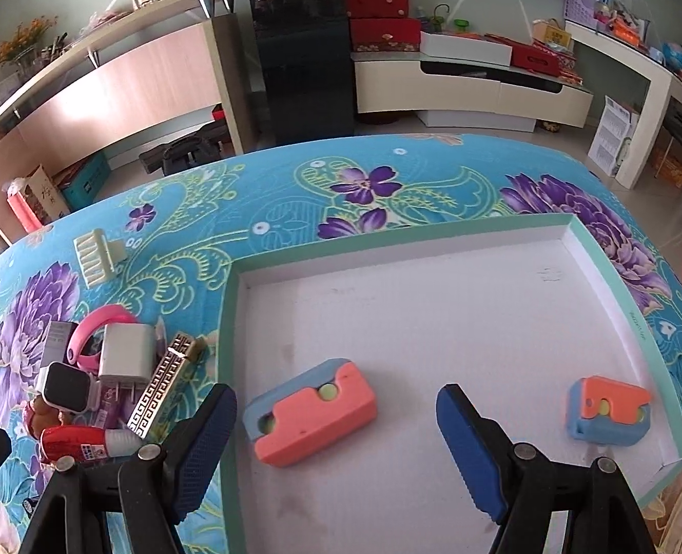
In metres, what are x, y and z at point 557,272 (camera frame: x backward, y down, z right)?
(-0.219, -0.008, 0.180)

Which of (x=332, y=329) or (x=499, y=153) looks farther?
(x=499, y=153)

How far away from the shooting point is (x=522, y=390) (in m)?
0.164

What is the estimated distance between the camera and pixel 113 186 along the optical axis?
1241 millimetres

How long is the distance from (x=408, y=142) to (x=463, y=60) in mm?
1116

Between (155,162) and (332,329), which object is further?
(155,162)

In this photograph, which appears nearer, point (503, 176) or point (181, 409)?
point (181, 409)

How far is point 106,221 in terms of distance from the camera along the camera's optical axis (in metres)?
0.309

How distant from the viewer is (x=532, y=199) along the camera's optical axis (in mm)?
275

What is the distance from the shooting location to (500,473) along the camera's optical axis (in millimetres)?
60

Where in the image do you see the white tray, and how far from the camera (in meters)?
(228, 363), 0.173 meters

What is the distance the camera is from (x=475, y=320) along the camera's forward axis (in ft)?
0.650

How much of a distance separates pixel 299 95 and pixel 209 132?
388mm

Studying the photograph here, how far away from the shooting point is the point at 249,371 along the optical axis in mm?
189

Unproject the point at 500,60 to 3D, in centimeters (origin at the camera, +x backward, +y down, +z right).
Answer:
(-103.3, -99.0, 70.9)

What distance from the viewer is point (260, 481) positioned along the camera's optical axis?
0.473ft

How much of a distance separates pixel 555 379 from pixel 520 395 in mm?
31

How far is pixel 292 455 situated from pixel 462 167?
0.308m
